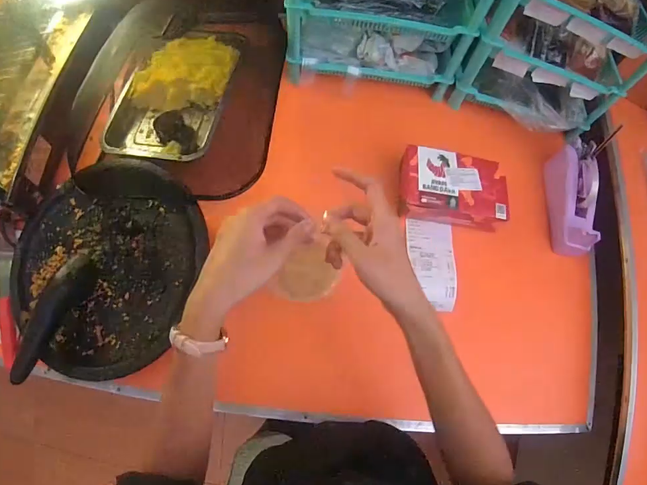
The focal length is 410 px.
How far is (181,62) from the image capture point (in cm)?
68.7

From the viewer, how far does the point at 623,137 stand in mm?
669

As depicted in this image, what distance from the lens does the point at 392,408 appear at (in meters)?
0.68

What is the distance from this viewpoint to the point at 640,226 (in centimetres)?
59.9

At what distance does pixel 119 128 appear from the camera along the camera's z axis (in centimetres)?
66.6

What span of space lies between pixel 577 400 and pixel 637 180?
45.5 cm

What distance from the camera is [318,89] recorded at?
0.70 metres

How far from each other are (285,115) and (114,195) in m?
0.32

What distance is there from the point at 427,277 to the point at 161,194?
1.432 feet

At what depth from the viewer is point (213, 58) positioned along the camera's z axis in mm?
690

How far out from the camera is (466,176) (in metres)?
0.63

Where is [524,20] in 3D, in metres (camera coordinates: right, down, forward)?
(0.363, -0.426, 0.605)

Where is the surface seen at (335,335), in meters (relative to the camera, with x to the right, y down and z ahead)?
(0.020, 0.152, 0.656)

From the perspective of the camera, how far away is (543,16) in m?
0.49

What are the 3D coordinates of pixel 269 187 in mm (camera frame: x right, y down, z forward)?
(-85, -88, 643)
